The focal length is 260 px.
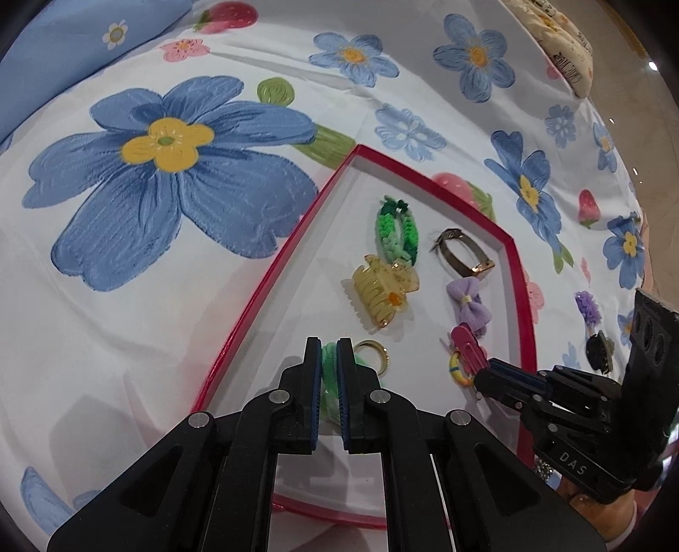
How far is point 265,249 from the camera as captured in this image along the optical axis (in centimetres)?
15.8

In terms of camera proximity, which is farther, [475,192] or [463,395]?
[475,192]

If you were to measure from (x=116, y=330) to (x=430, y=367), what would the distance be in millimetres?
189

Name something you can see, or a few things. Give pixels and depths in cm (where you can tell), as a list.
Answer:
- small yellow beaded ring (457,370)
- flower-print bedsheet (140,306): 11.0 cm

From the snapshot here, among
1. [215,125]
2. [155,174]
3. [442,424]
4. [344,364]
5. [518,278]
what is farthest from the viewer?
[518,278]

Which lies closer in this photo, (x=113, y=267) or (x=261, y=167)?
(x=113, y=267)

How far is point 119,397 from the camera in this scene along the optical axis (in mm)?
84

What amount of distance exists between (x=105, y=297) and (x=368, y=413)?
13.9 cm

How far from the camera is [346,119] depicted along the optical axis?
11.14 inches

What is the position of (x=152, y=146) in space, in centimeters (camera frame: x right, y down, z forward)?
(-14.7, -11.2, 16.3)

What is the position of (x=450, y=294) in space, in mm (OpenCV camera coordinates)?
(103, 13, 202)

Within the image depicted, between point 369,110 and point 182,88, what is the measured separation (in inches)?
9.72

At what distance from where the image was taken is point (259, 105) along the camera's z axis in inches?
9.16

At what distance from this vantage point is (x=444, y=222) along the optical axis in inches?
10.13

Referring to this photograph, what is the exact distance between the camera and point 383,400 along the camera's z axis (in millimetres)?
77

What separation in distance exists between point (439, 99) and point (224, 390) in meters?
0.50

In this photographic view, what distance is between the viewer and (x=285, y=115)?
0.782ft

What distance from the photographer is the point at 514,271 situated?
0.758ft
